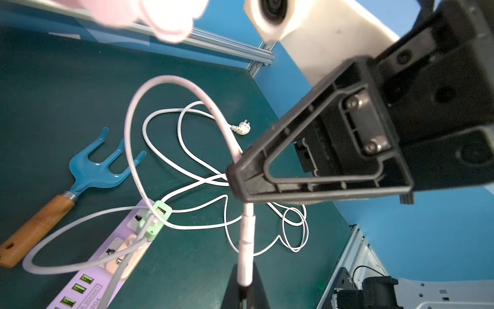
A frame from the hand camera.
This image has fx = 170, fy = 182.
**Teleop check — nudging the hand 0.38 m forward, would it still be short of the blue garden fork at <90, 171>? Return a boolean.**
false

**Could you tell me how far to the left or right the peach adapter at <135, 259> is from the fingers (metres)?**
It's 0.134 m to the left.

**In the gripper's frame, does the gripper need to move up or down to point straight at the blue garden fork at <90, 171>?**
In gripper coordinates, pointing straight at the blue garden fork at <90, 171> requires the gripper to move down.

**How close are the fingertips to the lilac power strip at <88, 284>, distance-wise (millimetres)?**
214 mm from the fingertips.

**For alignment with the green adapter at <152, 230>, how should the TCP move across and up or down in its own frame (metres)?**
The in-plane displacement from the gripper axis to the green adapter at <152, 230> amounts to 0.114 m to the left and 0.074 m down.

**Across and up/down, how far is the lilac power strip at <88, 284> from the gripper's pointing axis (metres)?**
It's 0.176 m to the left and 0.109 m down in the gripper's frame.

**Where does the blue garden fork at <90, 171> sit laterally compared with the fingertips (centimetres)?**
Close to 22.7 cm to the left.

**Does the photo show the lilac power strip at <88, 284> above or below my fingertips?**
In the photo, the lilac power strip at <88, 284> is below the fingertips.

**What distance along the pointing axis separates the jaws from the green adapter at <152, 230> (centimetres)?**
Approximately 9.8 cm.

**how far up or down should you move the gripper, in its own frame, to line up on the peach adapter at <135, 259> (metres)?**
In the tool frame, the vertical correction needed to align with the peach adapter at <135, 259> is 0.102 m down.

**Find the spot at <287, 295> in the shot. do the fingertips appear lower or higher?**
The fingertips are higher in the shot.

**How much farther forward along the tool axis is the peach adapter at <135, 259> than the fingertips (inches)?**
Estimated 3.2 in.

